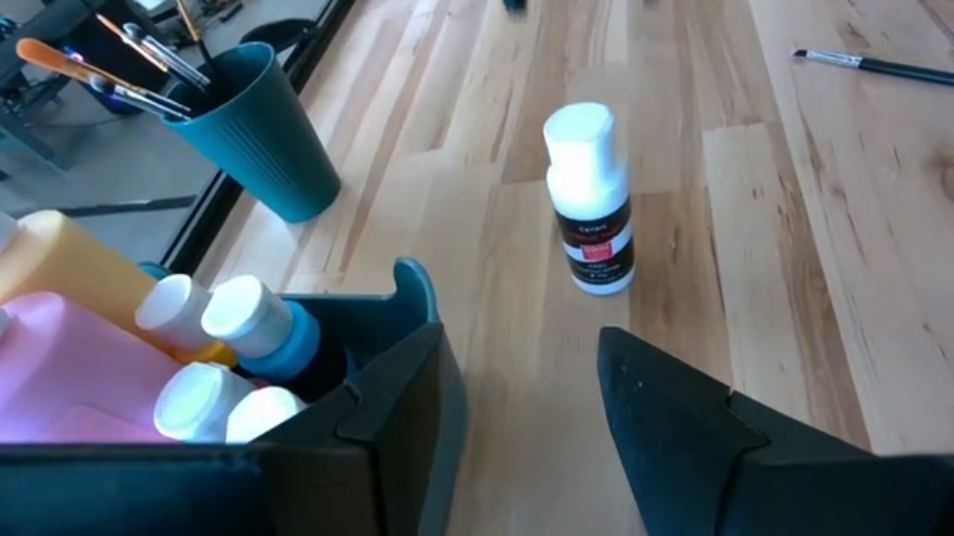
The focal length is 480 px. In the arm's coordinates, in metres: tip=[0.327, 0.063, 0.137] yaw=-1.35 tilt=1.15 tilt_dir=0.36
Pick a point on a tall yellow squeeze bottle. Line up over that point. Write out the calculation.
Tall yellow squeeze bottle: at (57, 261)
Spot straight below the gripper: (597, 523)
Offset right in the image: about -0.170 m
Offset up in the image: about 0.065 m
Image right, in the arm's axes = (cos(yaw), sin(yaw)) = (cos(-1.35), sin(-1.35)) = (0.219, -0.976)
Image up, in the arm's axes = (-sin(yaw), cos(yaw)) = (0.976, 0.219)
Move = offset right * image right + offset up * image up = -0.170 * (0.219, -0.976) + 0.065 * (0.976, 0.219) = (0.026, 0.180) m
Goal = tip + move = (0.327, 0.063) + (0.026, 0.180) = (0.353, 0.243) m
Distance to move = sqrt(0.026^2 + 0.180^2) = 0.182 m
Lined up before the move (within 0.02 m)? 0.182 >= 0.02, so no
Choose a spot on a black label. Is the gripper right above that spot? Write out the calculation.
Black label: at (594, 231)
Spot straight below the gripper: (597, 523)
Offset right in the image: about 0.024 m
Offset up in the image: about 0.096 m
Image right, in the arm's axes = (cos(yaw), sin(yaw)) = (cos(-1.35), sin(-1.35)) = (0.219, -0.976)
Image up, in the arm's axes = (-sin(yaw), cos(yaw)) = (0.976, 0.219)
Move = offset right * image right + offset up * image up = 0.024 * (0.219, -0.976) + 0.096 * (0.976, 0.219) = (0.099, -0.002) m
Goal = tip + move = (0.327, 0.063) + (0.099, -0.002) = (0.426, 0.061) m
Distance to move = sqrt(0.099^2 + (-0.002)^2) = 0.099 m
Lined up (within 0.02 m)? 0.099 >= 0.02, so no
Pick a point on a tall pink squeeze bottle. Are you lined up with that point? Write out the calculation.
Tall pink squeeze bottle: at (84, 377)
Spot straight below the gripper: (597, 523)
Offset right in the image: about -0.138 m
Offset up in the image: about 0.018 m
Image right, in the arm's axes = (cos(yaw), sin(yaw)) = (cos(-1.35), sin(-1.35)) = (0.219, -0.976)
Image up, in the arm's axes = (-sin(yaw), cos(yaw)) = (0.976, 0.219)
Move = offset right * image right + offset up * image up = -0.138 * (0.219, -0.976) + 0.018 * (0.976, 0.219) = (-0.013, 0.139) m
Goal = tip + move = (0.327, 0.063) + (-0.013, 0.139) = (0.314, 0.202) m
Distance to move = sqrt((-0.013)^2 + 0.139^2) = 0.140 m
Lined up (within 0.02 m)? 0.140 >= 0.02, so no
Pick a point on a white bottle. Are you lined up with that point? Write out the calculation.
White bottle: at (588, 180)
Spot straight below the gripper: (597, 523)
Offset right in the image: about 0.026 m
Offset up in the image: about 0.097 m
Image right, in the arm's axes = (cos(yaw), sin(yaw)) = (cos(-1.35), sin(-1.35)) = (0.219, -0.976)
Image up, in the arm's axes = (-sin(yaw), cos(yaw)) = (0.976, 0.219)
Move = offset right * image right + offset up * image up = 0.026 * (0.219, -0.976) + 0.097 * (0.976, 0.219) = (0.100, -0.004) m
Goal = tip + move = (0.327, 0.063) + (0.100, -0.004) = (0.427, 0.059) m
Distance to move = sqrt(0.100^2 + (-0.004)^2) = 0.100 m
Lined up (within 0.02 m)? 0.100 >= 0.02, so no
